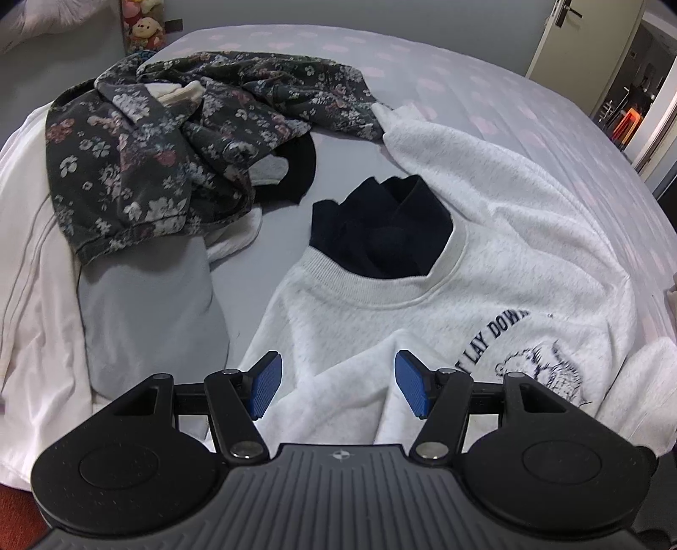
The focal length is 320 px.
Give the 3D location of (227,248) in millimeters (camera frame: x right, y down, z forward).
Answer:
(-106, -32, 289)

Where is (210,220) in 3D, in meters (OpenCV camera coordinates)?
(-0.116, -0.056, 0.267)

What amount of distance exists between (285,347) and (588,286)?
344 mm

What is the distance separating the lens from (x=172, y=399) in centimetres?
7.9

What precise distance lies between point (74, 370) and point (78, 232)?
106 mm

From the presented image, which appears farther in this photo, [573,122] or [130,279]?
[573,122]

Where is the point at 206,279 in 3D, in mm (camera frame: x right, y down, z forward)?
(-113, -2, 254)

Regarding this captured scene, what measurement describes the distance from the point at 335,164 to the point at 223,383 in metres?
0.361

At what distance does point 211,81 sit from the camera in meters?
0.358

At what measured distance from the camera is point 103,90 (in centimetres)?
20.2

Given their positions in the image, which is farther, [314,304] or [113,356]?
[314,304]

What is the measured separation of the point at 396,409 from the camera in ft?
0.730

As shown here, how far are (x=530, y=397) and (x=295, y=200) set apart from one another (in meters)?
0.320

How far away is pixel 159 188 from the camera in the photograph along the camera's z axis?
7.95 inches

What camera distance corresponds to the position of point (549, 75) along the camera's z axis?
1413mm

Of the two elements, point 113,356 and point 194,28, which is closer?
point 113,356

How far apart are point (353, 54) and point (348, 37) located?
0.707 feet

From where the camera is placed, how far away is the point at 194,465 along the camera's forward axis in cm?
5.2

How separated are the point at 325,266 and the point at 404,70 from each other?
0.692m

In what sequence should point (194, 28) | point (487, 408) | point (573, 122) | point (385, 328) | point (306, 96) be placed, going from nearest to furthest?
point (487, 408) → point (385, 328) → point (306, 96) → point (573, 122) → point (194, 28)

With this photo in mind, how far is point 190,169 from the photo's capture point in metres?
0.232

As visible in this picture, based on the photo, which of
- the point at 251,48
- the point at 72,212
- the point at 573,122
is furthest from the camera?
the point at 573,122

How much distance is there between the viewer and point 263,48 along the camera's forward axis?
658 mm
